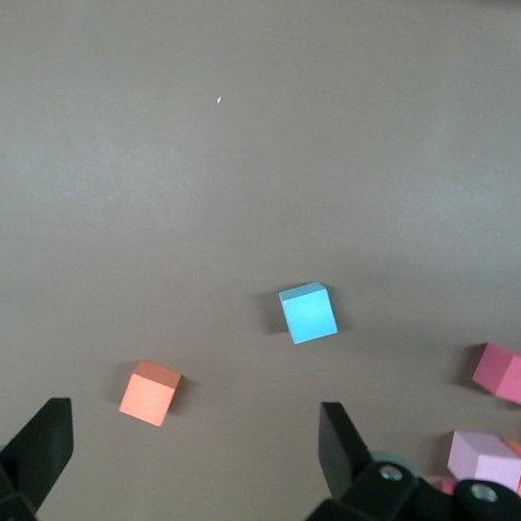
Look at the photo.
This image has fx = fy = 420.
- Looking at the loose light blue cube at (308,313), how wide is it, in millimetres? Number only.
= 65
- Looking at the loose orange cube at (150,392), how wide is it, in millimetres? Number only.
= 64
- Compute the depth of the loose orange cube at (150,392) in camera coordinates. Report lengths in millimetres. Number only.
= 579
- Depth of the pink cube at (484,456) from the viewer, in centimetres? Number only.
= 56.2
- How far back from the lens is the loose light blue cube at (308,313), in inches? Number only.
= 21.7
